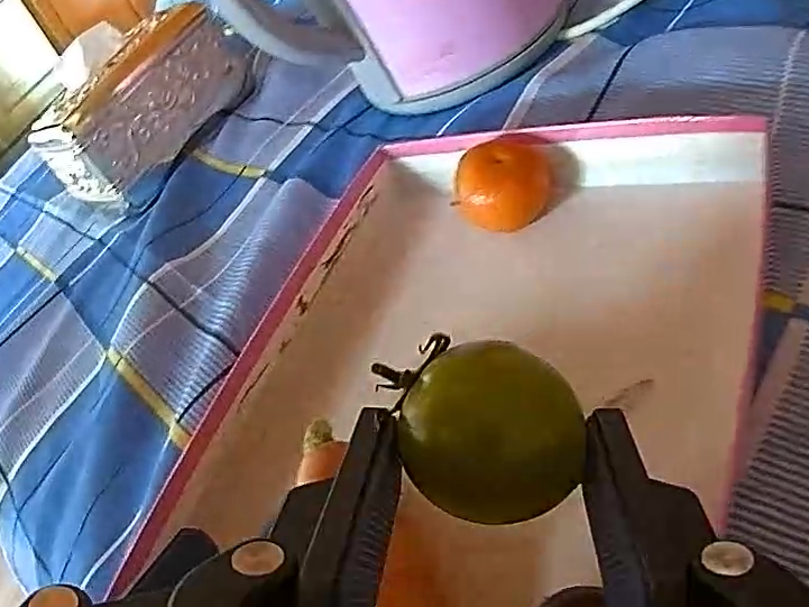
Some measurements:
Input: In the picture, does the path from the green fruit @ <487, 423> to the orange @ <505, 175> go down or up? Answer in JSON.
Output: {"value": "up"}
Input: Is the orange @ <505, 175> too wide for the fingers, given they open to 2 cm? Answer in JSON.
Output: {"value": true}
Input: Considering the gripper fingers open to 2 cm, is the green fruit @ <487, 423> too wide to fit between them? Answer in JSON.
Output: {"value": true}
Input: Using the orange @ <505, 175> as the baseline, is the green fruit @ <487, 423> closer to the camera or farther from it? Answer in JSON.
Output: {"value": "closer"}
